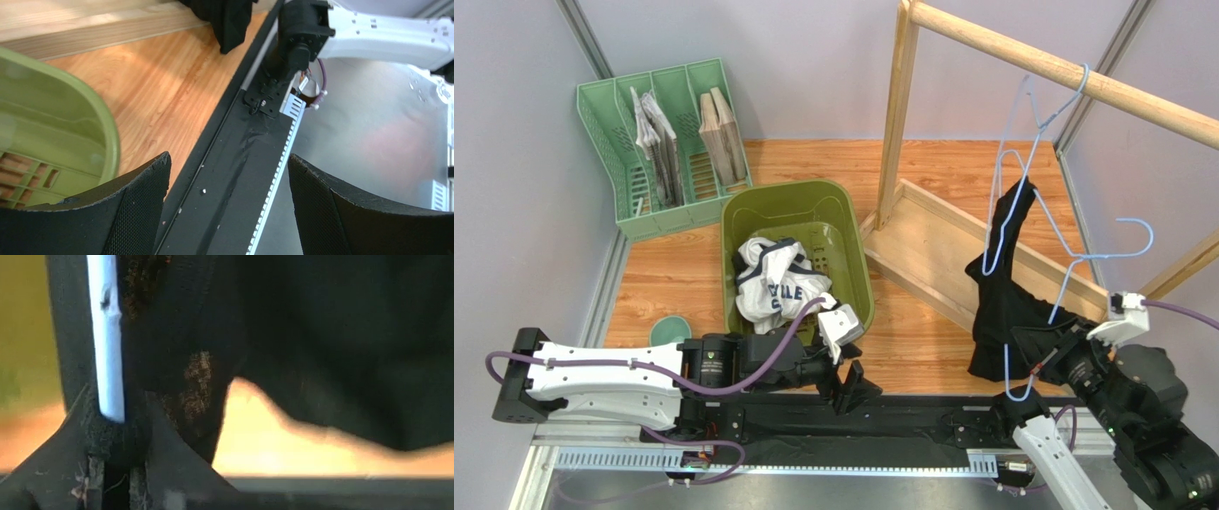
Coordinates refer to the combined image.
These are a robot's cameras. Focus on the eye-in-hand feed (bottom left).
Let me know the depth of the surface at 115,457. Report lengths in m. about 0.10 m
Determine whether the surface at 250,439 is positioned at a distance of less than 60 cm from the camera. yes
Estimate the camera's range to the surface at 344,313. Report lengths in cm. about 34 cm
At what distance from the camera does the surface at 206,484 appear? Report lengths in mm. about 86 mm
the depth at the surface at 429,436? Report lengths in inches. about 14 in
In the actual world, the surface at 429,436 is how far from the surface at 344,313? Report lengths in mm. about 86 mm
